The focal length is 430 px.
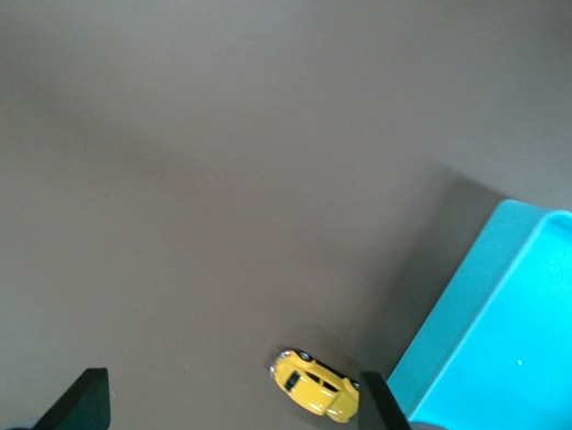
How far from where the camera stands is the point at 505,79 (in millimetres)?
401

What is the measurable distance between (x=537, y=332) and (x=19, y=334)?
59.9 centimetres

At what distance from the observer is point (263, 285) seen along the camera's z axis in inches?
18.42

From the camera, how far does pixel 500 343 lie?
1.503 ft

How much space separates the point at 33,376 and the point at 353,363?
404 millimetres

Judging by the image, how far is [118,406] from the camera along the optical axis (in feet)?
1.715

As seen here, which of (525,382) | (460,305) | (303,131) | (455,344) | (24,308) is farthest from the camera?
(24,308)

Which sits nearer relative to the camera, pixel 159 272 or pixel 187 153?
pixel 187 153

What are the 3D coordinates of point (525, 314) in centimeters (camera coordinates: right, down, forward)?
(24.8, 10.4, 44.9)

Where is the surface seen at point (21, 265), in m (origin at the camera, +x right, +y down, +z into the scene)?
(-0.315, 0.059, 0.488)

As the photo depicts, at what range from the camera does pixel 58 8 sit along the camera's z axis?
16.45 inches

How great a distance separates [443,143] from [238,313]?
279mm

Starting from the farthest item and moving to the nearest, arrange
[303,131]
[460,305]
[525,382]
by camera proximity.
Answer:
[525,382] → [303,131] → [460,305]

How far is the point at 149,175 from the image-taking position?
0.450 m

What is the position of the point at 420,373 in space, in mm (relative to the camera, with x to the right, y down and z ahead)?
(126, 149, 402)

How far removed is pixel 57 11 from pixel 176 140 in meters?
0.173

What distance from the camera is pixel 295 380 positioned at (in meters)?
0.462

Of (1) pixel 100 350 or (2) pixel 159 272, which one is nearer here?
(2) pixel 159 272

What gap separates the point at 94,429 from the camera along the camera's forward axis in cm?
13.2

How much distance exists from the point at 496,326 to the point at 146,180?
1.321ft

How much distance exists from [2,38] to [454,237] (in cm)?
50.8

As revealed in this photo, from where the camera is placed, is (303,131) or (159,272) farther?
(159,272)

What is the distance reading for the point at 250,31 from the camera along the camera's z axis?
0.409 metres
